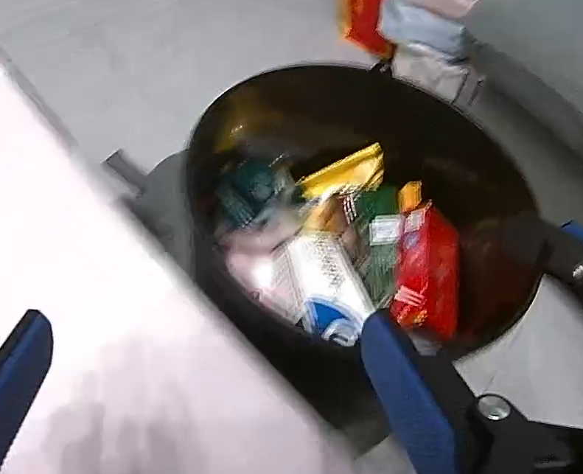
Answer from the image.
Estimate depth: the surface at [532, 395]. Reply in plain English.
In camera coordinates, the surface at [532, 395] has a depth of 59.4 cm.
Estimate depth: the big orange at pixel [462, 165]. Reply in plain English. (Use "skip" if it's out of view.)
skip
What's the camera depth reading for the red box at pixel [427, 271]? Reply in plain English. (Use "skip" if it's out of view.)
Seen from the camera, the red box at pixel [427, 271] lies at a depth of 31.0 cm.
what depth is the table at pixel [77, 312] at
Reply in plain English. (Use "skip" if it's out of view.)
The table at pixel [77, 312] lies at roughly 18.4 cm from the camera.
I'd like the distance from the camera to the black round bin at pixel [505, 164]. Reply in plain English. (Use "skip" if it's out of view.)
The estimated depth of the black round bin at pixel [505, 164] from the camera is 29.3 cm.
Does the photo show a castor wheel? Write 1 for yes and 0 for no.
0
